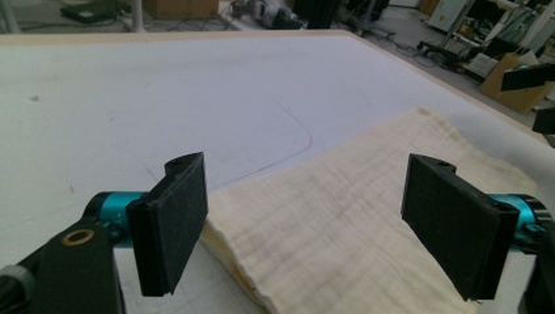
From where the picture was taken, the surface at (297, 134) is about 26.4 centimetres away.
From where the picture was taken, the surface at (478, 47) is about 308.2 centimetres away.
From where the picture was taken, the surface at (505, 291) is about 18.6 centimetres away.
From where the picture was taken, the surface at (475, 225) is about 6.8 centimetres away.
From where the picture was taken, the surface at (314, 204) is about 20.3 centimetres away.
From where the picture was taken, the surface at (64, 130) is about 19.8 centimetres away.
